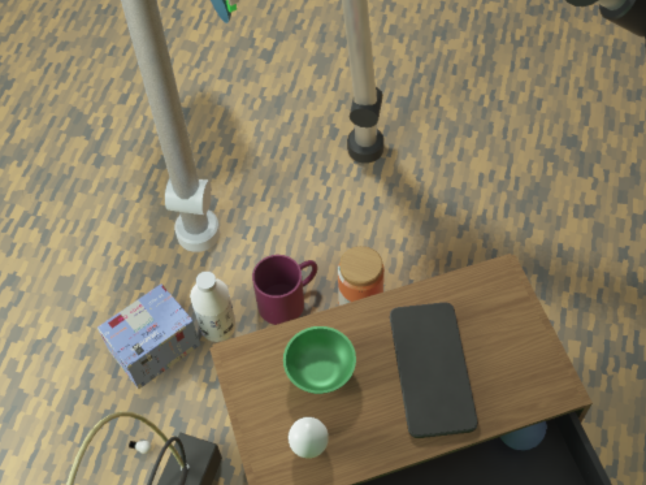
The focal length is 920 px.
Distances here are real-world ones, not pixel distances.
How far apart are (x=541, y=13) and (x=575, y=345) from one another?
0.767 meters

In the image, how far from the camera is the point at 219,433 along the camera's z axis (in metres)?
1.452

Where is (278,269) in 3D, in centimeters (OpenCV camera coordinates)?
(-7.4, 4.6, 154.5)

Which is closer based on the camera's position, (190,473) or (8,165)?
(190,473)

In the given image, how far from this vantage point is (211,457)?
1365 mm

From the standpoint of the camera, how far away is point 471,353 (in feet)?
3.500

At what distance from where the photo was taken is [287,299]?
1.480 metres

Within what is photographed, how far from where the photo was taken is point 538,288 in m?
1.573

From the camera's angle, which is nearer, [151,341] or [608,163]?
[151,341]

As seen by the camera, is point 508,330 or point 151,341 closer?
point 508,330

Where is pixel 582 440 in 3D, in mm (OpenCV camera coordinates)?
(291, 221, 1032)

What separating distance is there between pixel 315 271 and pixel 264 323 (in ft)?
0.403

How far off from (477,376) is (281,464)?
0.799ft

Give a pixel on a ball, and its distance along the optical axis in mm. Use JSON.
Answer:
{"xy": [308, 437], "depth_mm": 975}

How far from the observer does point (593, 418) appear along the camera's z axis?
4.750 ft

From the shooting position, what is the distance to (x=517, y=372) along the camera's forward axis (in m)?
1.052

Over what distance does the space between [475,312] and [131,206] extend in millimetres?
810

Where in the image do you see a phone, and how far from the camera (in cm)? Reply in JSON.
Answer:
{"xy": [432, 371], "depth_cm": 104.7}

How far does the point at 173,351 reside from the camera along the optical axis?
4.873ft
